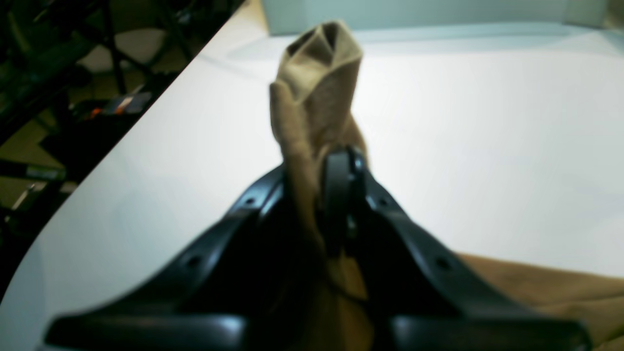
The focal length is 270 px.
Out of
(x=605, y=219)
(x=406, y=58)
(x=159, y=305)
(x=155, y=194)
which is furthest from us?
(x=406, y=58)

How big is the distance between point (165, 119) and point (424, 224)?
0.48m

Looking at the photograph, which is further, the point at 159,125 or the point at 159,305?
the point at 159,125

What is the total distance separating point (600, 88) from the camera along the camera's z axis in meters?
0.37

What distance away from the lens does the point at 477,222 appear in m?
0.27

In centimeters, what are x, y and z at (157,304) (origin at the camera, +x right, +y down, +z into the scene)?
(-3.1, 2.5, 5.2)

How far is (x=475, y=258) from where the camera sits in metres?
0.24

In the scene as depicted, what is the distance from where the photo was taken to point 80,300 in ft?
0.90

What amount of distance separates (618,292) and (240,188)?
14.58 inches

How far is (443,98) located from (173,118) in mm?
469

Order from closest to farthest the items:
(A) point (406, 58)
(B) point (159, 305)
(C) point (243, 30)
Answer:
1. (B) point (159, 305)
2. (A) point (406, 58)
3. (C) point (243, 30)

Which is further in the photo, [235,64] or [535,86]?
[235,64]

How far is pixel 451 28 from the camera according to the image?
55.4 centimetres

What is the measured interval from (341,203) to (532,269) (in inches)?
8.93

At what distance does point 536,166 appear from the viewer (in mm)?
299

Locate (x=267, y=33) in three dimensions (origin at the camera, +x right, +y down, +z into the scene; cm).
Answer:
(-13.0, -38.2, 69.6)

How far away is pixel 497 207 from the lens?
0.27 metres

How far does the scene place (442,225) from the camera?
0.881 ft

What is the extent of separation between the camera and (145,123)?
49.5cm

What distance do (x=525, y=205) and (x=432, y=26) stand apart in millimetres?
466

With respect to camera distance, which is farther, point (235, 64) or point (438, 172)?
point (235, 64)

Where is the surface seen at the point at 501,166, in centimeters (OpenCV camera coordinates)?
(21.5, -1.4, 30.6)

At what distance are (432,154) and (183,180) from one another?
13.33 inches
